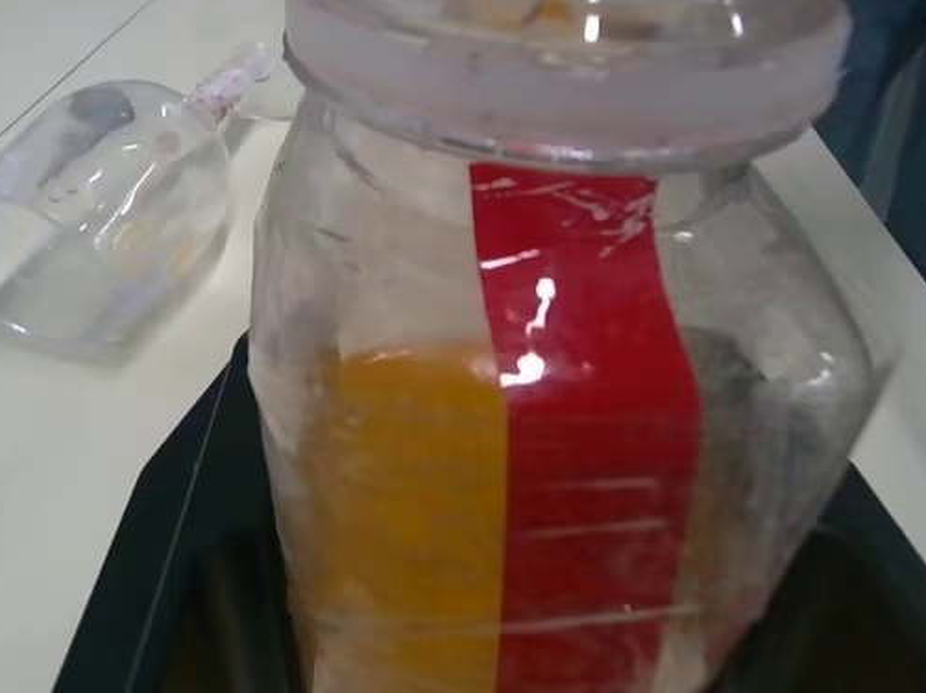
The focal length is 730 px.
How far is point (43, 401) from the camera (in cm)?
22.9
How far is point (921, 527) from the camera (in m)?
0.194
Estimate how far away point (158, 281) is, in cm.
26.2
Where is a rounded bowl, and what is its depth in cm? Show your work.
Location: (98, 220)
Edge pixels: (52, 105), (208, 268)
Apparent size = sqrt((208 - 52)^2 + (268 - 105)^2) = 226 px
Real size: about 7.9 cm
Distance from the camera = focal length * real size / apparent size = 730 * 7.9 / 226 = 25.5 cm
